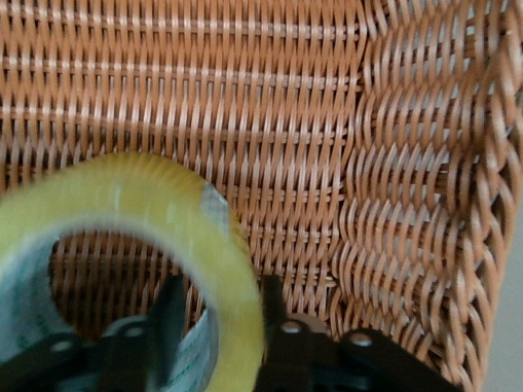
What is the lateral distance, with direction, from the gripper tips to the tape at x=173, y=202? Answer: Best guess: 13 millimetres left.
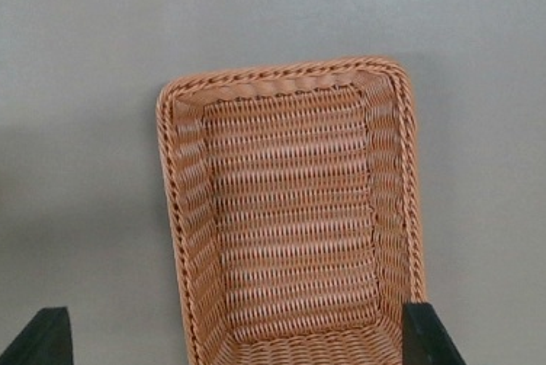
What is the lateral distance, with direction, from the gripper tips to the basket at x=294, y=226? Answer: Best guess: 35 millimetres right.
